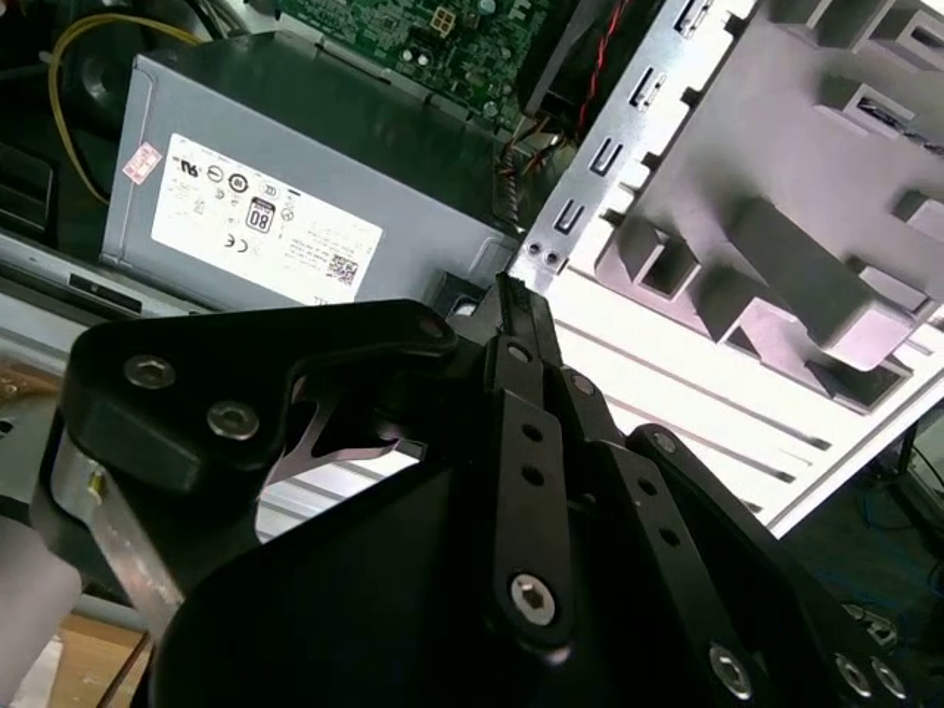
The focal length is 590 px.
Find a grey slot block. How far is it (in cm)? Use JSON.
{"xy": [847, 317], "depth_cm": 23.8}
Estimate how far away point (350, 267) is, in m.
0.22
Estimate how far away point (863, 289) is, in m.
0.24
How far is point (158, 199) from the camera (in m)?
0.21
